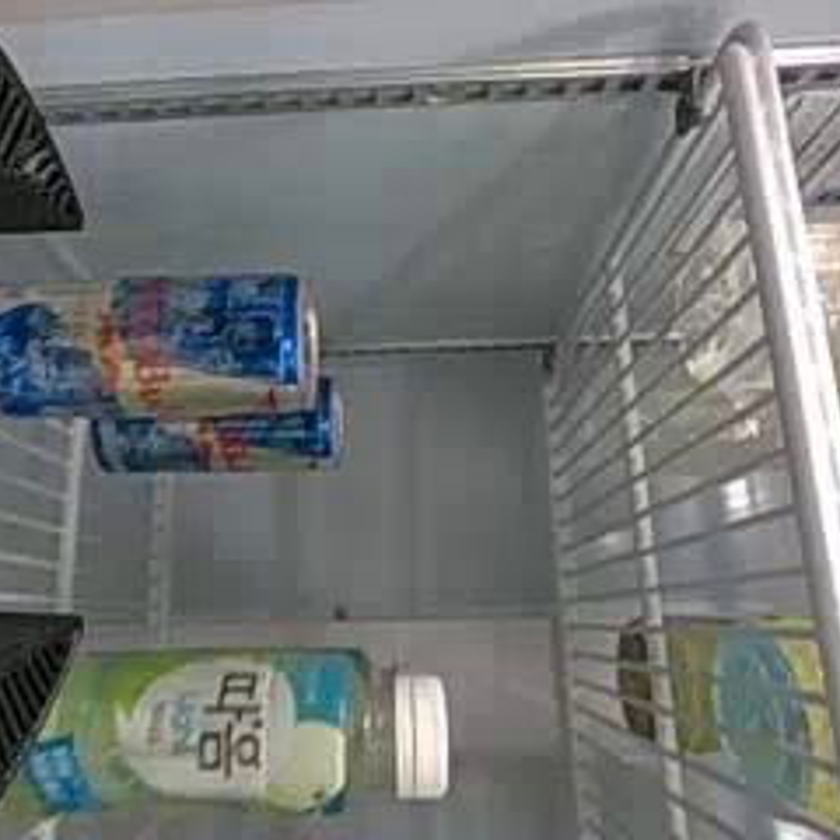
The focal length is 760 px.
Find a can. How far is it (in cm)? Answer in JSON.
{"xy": [271, 442], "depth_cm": 40.0}
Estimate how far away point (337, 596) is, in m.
0.549
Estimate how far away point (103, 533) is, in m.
0.541
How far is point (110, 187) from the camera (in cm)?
34.1
